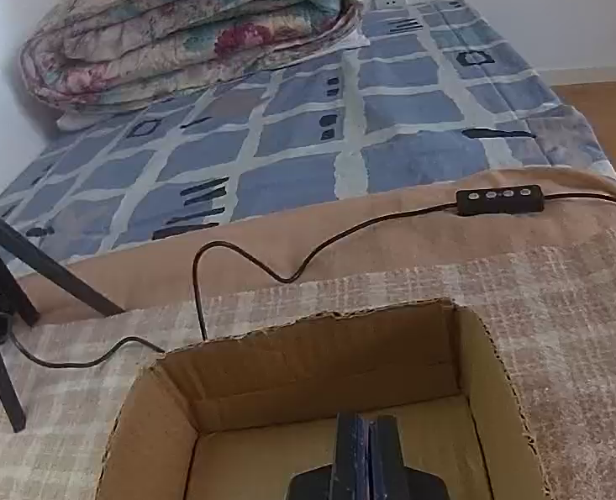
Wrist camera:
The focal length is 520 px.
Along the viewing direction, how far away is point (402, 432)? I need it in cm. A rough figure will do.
25 centimetres
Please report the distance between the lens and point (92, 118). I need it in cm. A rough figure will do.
104 centimetres
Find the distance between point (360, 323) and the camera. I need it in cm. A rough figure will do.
24 centimetres
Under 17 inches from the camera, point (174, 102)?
no
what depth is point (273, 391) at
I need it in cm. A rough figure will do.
26 centimetres
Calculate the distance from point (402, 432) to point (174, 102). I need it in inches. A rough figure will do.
35 inches
